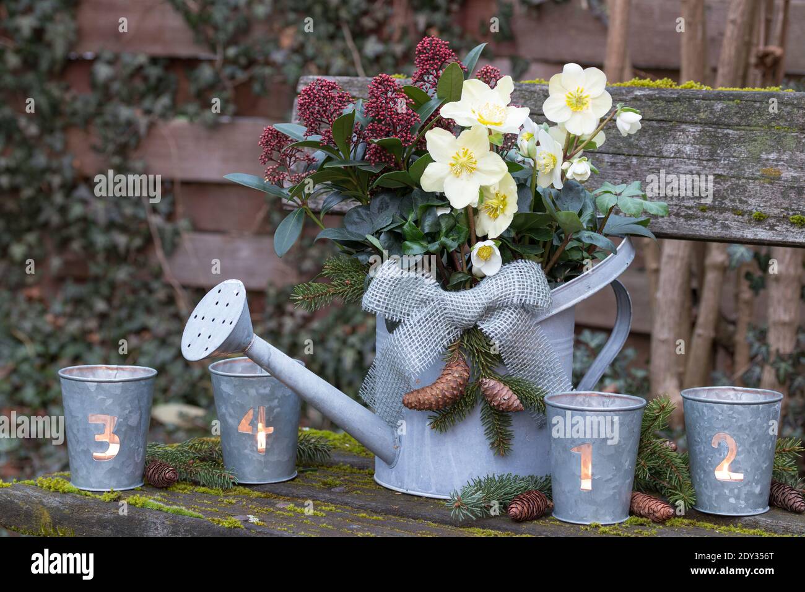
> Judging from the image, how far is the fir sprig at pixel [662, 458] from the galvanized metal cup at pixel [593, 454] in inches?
4.2 inches
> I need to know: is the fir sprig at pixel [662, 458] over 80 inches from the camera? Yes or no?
no
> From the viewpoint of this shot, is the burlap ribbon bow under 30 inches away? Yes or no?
no
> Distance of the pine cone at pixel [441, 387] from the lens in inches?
40.3 inches
